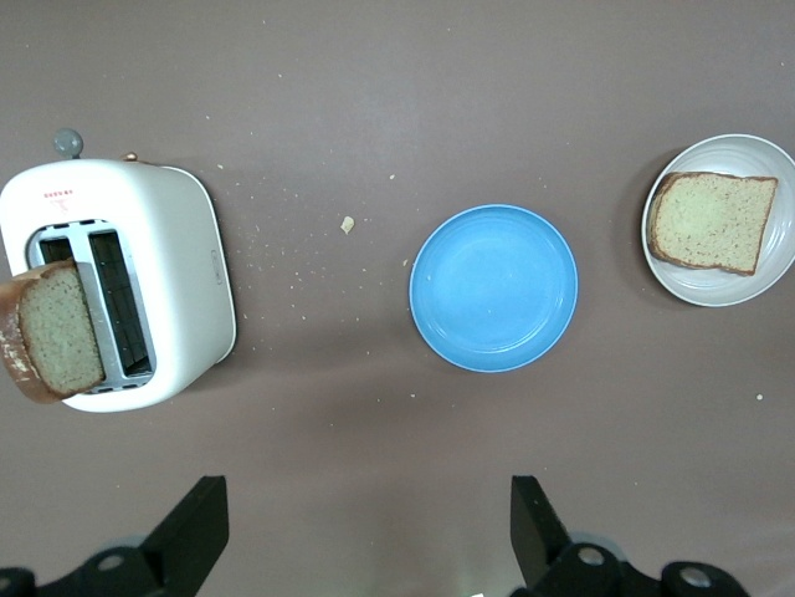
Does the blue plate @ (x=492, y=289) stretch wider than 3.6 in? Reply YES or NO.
YES.
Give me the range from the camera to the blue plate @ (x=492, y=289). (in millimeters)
Approx. 579 mm.
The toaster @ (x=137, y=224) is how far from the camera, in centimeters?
Approx. 40.2 cm.
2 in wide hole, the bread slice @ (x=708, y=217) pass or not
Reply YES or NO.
NO.
